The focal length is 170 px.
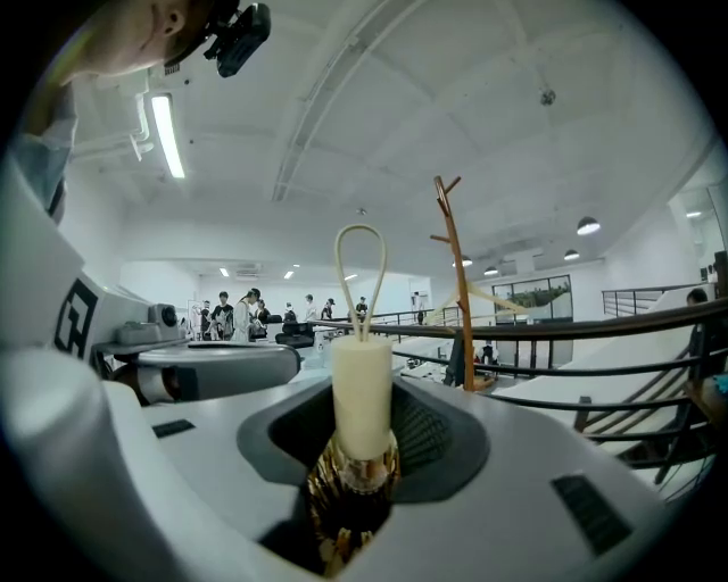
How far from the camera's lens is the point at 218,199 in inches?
93.08

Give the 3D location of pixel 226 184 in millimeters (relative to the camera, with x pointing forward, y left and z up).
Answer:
(2151, 2346, 1805)

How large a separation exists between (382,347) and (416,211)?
431.8cm

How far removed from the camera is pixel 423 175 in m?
2.754

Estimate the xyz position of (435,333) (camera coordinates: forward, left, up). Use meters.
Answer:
(1.050, -0.447, -0.273)

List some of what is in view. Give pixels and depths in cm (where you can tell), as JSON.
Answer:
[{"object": "rack", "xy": [457, 290]}, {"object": "cream handle", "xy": [361, 385], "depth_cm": 8.3}]

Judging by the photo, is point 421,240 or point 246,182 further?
point 421,240

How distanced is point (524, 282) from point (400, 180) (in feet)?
17.789

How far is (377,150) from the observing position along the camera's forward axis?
222.0 centimetres

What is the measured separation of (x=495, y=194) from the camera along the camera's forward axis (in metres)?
2.959

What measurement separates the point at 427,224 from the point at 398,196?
1339mm

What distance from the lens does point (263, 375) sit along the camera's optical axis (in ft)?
0.297

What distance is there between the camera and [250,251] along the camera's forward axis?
289.3cm

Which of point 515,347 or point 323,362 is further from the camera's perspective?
point 515,347

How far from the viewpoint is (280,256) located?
126.73 inches

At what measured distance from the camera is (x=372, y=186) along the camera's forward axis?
299.1cm

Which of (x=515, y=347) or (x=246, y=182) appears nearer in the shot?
(x=246, y=182)

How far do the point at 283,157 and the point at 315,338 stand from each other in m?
2.496
